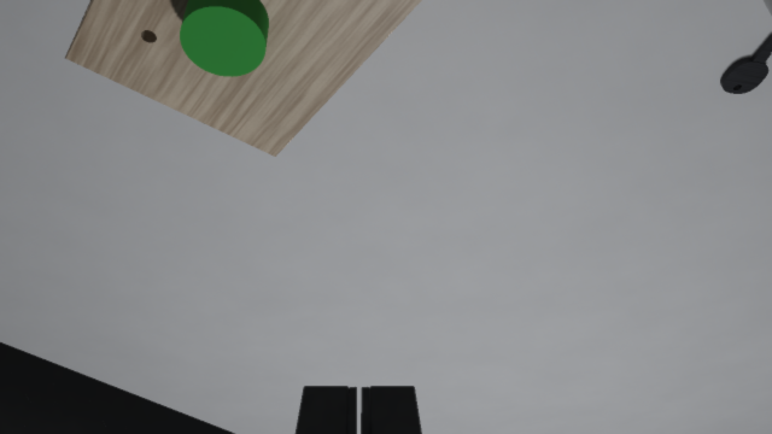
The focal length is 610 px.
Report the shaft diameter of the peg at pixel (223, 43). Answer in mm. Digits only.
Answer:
28
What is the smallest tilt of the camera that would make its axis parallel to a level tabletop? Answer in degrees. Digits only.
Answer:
38
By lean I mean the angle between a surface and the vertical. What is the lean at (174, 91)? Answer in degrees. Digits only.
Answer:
90
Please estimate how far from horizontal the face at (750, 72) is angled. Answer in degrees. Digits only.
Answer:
0
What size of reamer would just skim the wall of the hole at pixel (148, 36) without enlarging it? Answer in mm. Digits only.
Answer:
5
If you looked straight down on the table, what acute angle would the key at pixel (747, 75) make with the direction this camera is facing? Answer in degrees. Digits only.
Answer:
15
